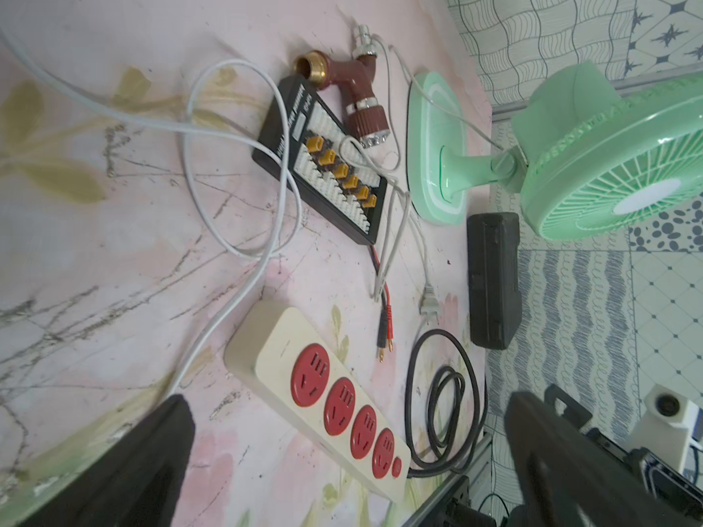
Within the frame, could more equal-width items be lined up side by side to the left of the green fan than to its right?
Yes
If you guide a person facing the camera toward the green fan by clock directions, with 12 straight ahead, is it closer to 9 o'clock or 3 o'clock?
9 o'clock
Suppose the plug stays put and the power strip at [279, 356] is blown away from it. Would the power strip drift to the right in the photo?
No
If the box drawn around the plug is expanded until it covers the power strip too, which vertical edge of the box stays where it was, the left or right one?
Right
